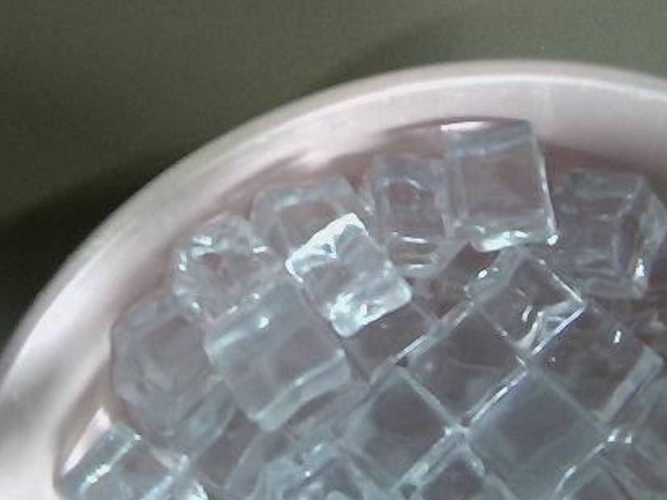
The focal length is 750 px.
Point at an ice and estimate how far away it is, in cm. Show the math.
Pixel: (492, 159)
Endpoints: (488, 124), (508, 244)
Size in the image = √((508 − 488)² + (244 − 124)²) = 122 px
Physical size ≈ 2.8 cm
Distance from the camera = focal length × physical size ÷ size in the image = 750 × 2.8 ÷ 122 = 17.2 cm
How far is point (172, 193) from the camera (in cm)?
13.0
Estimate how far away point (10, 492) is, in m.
0.157
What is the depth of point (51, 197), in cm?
22.4
